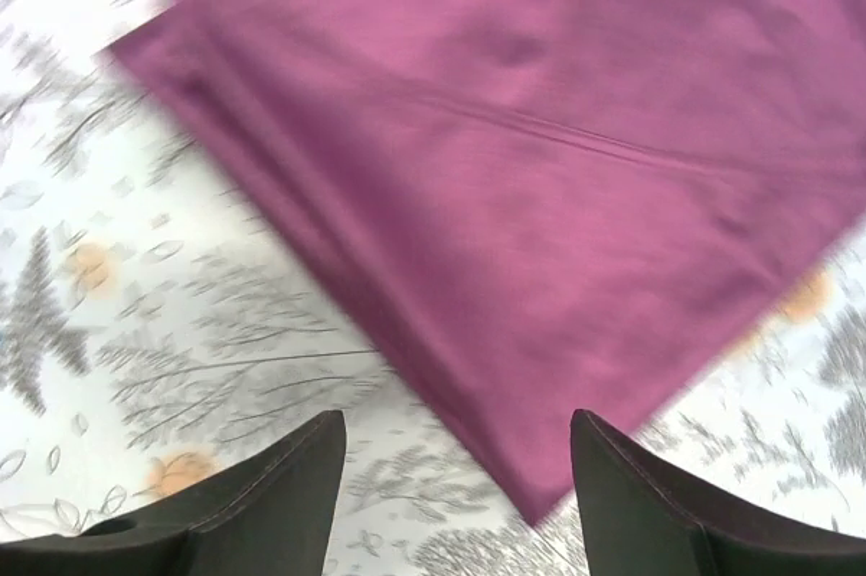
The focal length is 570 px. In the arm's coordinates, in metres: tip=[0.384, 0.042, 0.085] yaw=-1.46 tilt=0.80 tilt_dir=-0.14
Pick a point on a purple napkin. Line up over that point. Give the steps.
Purple napkin: pixel (552, 198)
Spot straight below the gripper: (413, 384)
Error right in the image ≈ 0.056 m
Error up in the image ≈ 0.072 m
Image right, in the arm's axes = (cos(yaw), sin(yaw)) = (cos(-1.46), sin(-1.46)) = (0.111, -0.994)
Image up, in the arm's axes = (-sin(yaw), cos(yaw)) = (0.994, 0.111)
Move = error right × image right + error up × image up = 0.056 × (0.111, -0.994) + 0.072 × (0.994, 0.111) = (0.078, -0.048) m
Goal = tip + move = (0.384, 0.042) + (0.078, -0.048) = (0.462, -0.006) m
Length of the move = √(0.078² + (-0.048)²) = 0.092 m
Lined up before the move (within 0.02 m)? 0.092 ≥ 0.02, so no
